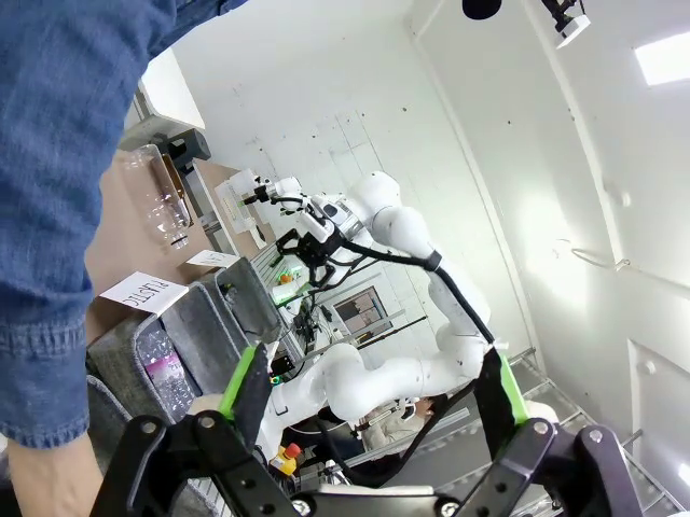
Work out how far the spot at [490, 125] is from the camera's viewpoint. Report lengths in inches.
128.6 in

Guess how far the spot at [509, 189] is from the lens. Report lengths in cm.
340.4 cm

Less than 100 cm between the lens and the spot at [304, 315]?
No

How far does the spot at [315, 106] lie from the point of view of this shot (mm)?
3749 mm

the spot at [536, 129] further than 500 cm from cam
No

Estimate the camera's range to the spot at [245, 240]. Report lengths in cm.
209.3 cm

